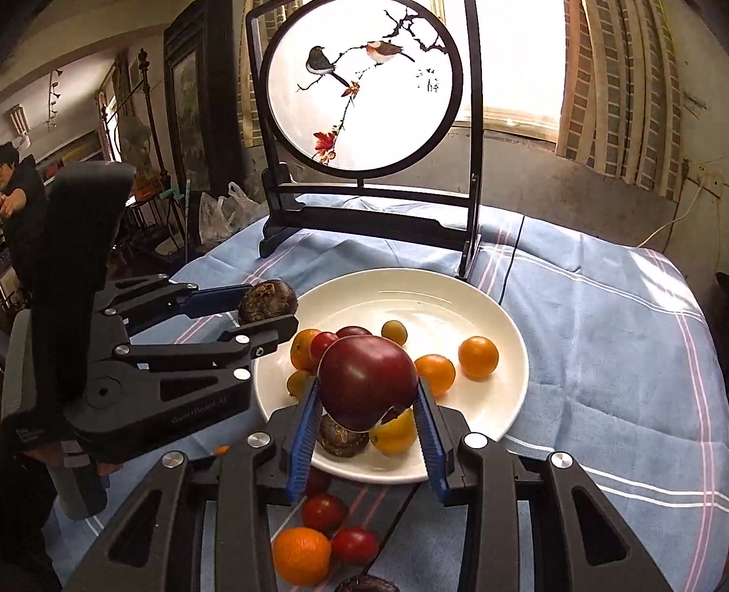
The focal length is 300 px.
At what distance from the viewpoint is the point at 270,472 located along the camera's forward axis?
0.066m

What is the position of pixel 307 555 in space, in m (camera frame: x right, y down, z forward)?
(-0.035, 0.154, 0.123)

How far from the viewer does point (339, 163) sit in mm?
410

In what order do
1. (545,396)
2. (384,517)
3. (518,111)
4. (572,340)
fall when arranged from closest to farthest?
1. (384,517)
2. (545,396)
3. (572,340)
4. (518,111)

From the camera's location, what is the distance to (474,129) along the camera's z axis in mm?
294

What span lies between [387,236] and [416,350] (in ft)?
0.699

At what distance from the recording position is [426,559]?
0.448ft

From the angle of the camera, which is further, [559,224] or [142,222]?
[142,222]

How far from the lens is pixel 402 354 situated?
111mm

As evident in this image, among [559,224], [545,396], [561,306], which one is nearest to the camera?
[545,396]

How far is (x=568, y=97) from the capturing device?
533 millimetres

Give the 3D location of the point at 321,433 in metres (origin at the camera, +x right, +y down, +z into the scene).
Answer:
(-0.033, 0.104, 0.206)

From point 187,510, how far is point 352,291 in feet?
1.024

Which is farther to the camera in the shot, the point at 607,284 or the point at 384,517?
the point at 607,284

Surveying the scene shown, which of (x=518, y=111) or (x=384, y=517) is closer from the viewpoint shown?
(x=384, y=517)

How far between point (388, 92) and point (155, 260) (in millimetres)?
2640

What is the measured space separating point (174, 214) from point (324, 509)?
7.640 feet

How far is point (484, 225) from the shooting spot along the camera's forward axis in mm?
491

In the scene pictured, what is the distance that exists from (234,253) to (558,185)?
3.246 ft

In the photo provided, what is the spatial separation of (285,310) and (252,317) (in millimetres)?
22

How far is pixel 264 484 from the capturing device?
0.062m

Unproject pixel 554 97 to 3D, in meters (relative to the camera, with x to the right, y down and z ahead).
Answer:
(0.618, -0.668, 0.658)

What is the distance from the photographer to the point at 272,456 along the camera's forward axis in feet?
0.237
